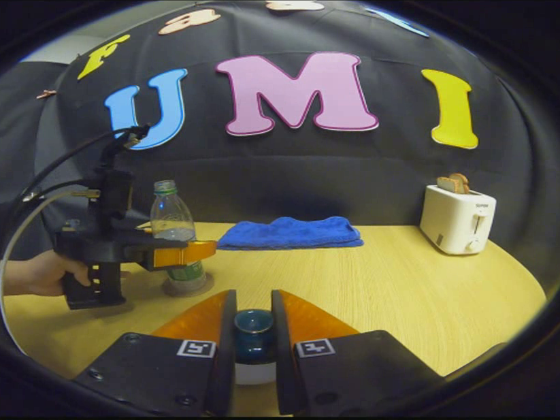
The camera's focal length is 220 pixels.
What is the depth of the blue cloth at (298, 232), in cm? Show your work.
Actual size ≈ 35.2 cm
Edge pixels: (224, 234), (357, 231)
Size in pixels = √((357 − 224)² + (234 − 231)²) = 133 px
Depth = focal length × actual size / size in pixels = 220 × 35.2 / 133 = 58.2 cm
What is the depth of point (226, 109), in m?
0.517
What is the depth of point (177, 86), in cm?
51.7
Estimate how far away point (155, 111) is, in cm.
55.6
